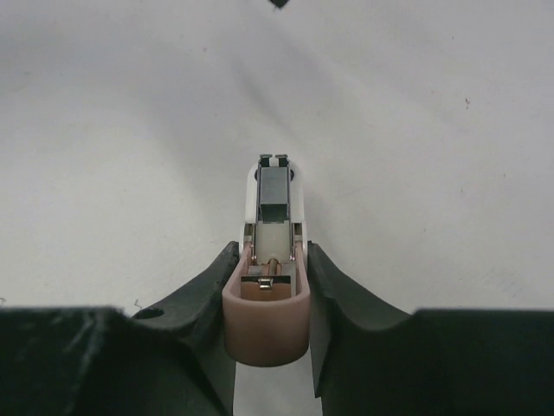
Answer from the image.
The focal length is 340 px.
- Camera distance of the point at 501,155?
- 24.5 centimetres
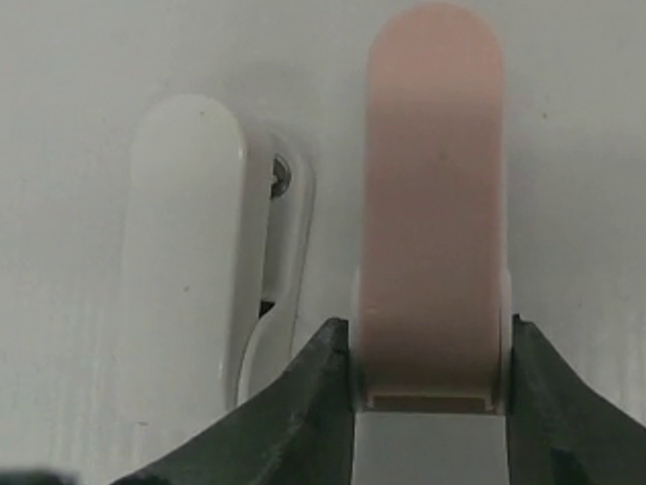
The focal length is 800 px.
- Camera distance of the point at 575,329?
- 16.4 centimetres
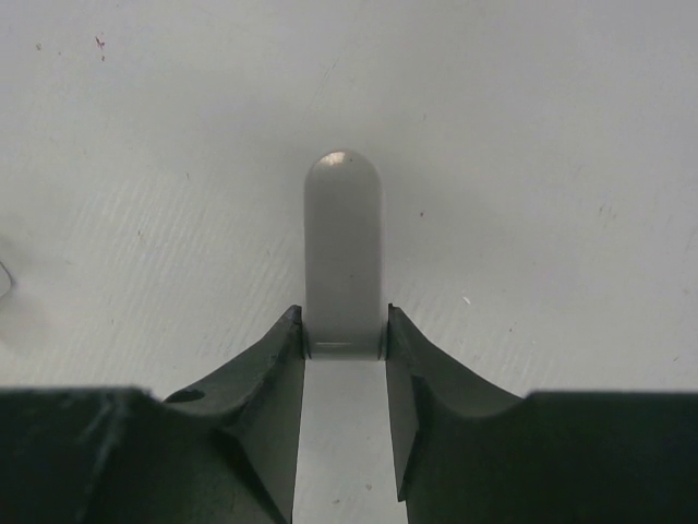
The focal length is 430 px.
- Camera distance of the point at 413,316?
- 20.2 centimetres
